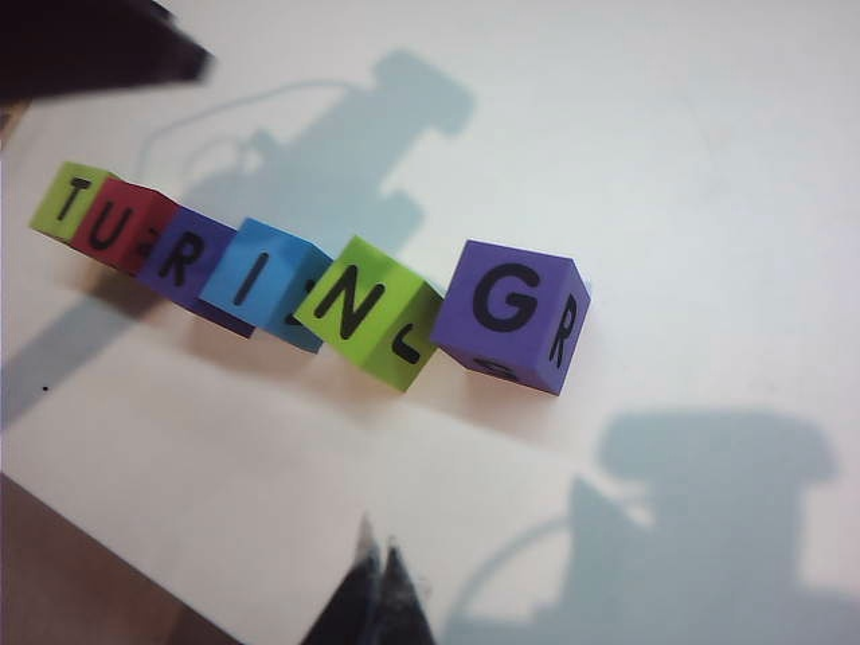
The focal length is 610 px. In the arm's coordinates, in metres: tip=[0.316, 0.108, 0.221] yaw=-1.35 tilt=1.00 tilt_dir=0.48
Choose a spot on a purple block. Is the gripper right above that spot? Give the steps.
Purple block: at (512, 315)
Spot straight below the gripper: (584, 577)
Error right in the picture ≈ -0.014 m
Error up in the picture ≈ 0.101 m
Picture right, in the arm's axes = (cos(yaw), sin(yaw)) = (cos(-1.35), sin(-1.35)) = (0.219, -0.976)
Picture up, in the arm's axes = (-sin(yaw), cos(yaw)) = (0.976, 0.219)
Move = error right × picture right + error up × picture up = -0.014 × (0.219, -0.976) + 0.101 × (0.976, 0.219) = (0.096, 0.036) m
New position = tip + move = (0.316, 0.108) + (0.096, 0.036) = (0.412, 0.144) m
Length of the move = √(0.096² + 0.036²) = 0.103 m
Lined up (within 0.02 m)? 0.103 ≥ 0.02, so no
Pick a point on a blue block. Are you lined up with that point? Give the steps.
Blue block: at (270, 268)
Spot straight below the gripper: (584, 577)
Error right in the picture ≈ -0.141 m
Error up in the picture ≈ 0.143 m
Picture right, in the arm's axes = (cos(yaw), sin(yaw)) = (cos(-1.35), sin(-1.35)) = (0.219, -0.976)
Picture up, in the arm's axes = (-sin(yaw), cos(yaw)) = (0.976, 0.219)
Move = error right × picture right + error up × picture up = -0.141 × (0.219, -0.976) + 0.143 × (0.976, 0.219) = (0.109, 0.169) m
New position = tip + move = (0.316, 0.108) + (0.109, 0.169) = (0.425, 0.277) m
Length of the move = √(0.109² + 0.169²) = 0.201 m
Lined up (within 0.02 m)? 0.201 ≥ 0.02, so no
